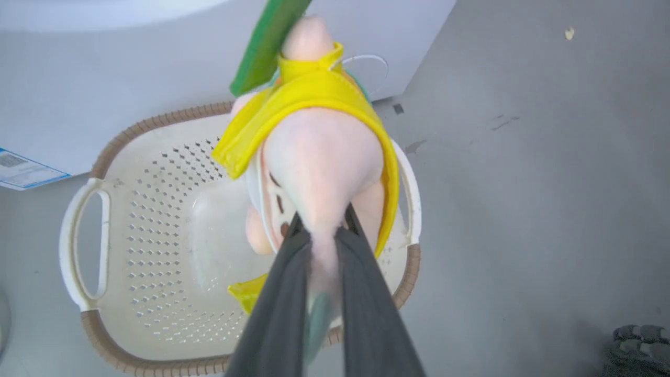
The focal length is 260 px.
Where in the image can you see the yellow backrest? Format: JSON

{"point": null}

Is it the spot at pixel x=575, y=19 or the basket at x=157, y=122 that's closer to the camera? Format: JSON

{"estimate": "basket at x=157, y=122"}

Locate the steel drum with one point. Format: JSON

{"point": null}

